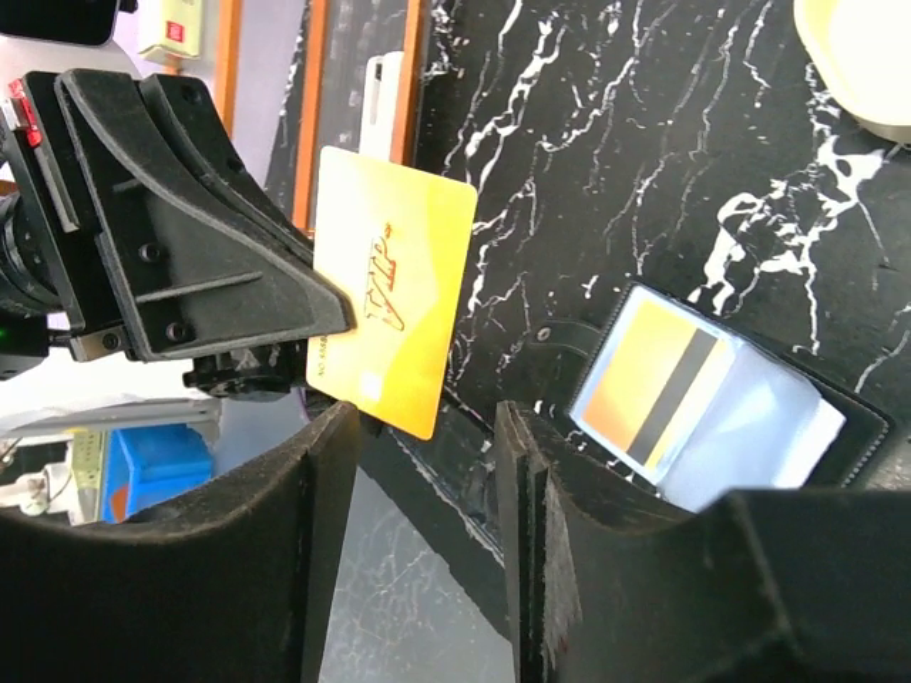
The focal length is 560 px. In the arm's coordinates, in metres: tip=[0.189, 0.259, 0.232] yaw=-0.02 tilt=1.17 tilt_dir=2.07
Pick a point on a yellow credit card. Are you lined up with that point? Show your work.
Yellow credit card: at (393, 224)
Where the gripper would land if it went straight down: (729, 393)
Offset right in the picture ≈ -0.018 m
Offset up in the picture ≈ 0.054 m
Picture right, in the arm's axes = (cos(yaw), sin(yaw)) = (cos(-0.02), sin(-0.02)) = (1.000, -0.020)
Picture up, in the arm's axes = (-sin(yaw), cos(yaw)) = (0.020, 1.000)
Move = offset right · picture right + offset up · picture up = -0.018 · (1.000, -0.020) + 0.054 · (0.020, 1.000) = (-0.017, 0.054) m
New position = tip + move = (0.189, 0.259) + (-0.017, 0.054) = (0.172, 0.313) m
Distance to move = √((-0.017)² + 0.054²) = 0.057 m
Lined up (within 0.02 m)? 0.057 ≥ 0.02, so no
